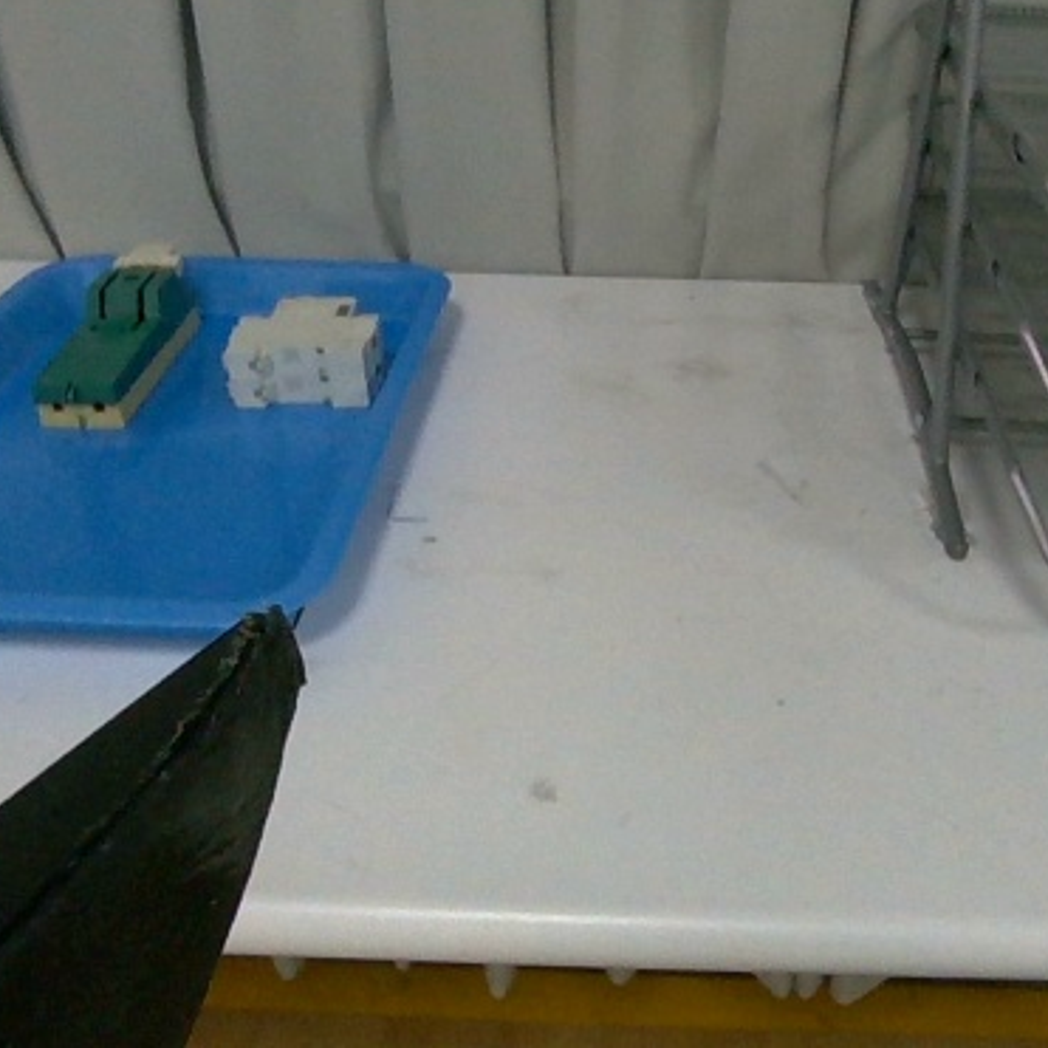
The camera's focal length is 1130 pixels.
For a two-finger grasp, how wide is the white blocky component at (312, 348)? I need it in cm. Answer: Something like 8.0 centimeters.
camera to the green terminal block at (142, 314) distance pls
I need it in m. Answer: The green terminal block at (142, 314) sits about 0.625 meters away.
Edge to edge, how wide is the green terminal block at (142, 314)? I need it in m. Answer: I'd put it at 0.054 meters.
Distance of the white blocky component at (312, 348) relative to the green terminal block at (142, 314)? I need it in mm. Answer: It comes to 114 millimeters.
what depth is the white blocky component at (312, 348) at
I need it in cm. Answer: The depth is 58.8 centimeters.
